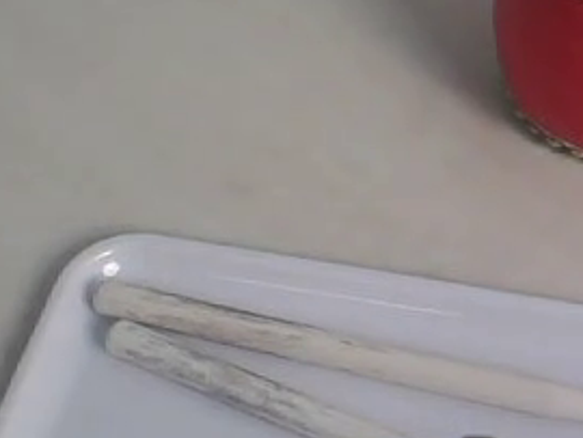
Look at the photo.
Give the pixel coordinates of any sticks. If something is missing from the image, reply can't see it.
365,359

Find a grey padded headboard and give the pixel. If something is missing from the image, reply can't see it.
can't see it

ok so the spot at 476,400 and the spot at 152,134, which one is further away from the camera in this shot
the spot at 152,134

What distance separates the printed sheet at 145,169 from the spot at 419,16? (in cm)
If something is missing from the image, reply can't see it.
can't see it

